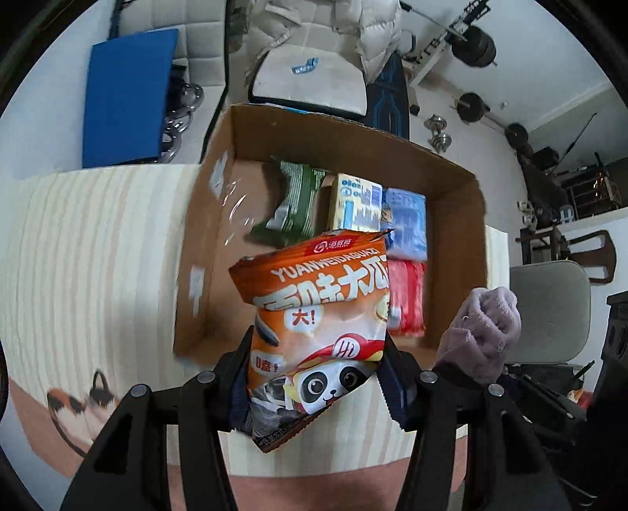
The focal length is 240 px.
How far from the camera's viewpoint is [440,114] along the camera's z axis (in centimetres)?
139.8

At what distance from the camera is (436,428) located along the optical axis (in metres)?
0.05

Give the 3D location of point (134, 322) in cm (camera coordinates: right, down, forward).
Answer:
(-23.4, 7.3, 24.1)

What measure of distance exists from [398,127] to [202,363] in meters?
1.36

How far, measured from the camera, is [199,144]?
0.56 m

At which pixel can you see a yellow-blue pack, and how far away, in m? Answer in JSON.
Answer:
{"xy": [357, 204], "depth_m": 0.269}

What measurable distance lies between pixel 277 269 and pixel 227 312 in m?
0.21

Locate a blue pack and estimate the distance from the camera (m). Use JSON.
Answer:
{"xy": [404, 223], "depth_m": 0.299}

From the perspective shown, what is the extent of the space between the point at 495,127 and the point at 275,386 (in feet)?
9.19

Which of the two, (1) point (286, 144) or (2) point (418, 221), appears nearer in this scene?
(1) point (286, 144)

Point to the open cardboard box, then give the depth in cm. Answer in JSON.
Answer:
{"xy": [219, 189], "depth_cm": 23.7}

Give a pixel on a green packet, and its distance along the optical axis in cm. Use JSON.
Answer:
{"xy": [294, 201], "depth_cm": 24.3}

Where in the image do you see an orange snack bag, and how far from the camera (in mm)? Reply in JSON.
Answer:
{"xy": [317, 322], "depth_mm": 81}

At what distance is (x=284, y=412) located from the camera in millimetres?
79

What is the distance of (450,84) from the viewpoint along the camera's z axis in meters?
1.41

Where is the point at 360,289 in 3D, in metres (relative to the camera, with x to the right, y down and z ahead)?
(0.016, 0.008, 0.086)

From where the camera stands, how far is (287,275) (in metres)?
0.08

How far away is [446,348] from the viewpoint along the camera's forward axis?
0.432 ft

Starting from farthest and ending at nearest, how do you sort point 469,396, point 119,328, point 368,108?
point 368,108, point 119,328, point 469,396

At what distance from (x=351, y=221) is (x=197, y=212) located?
0.532 ft

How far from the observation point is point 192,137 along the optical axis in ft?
1.83

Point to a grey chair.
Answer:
[549,310]

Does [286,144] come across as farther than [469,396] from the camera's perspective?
Yes
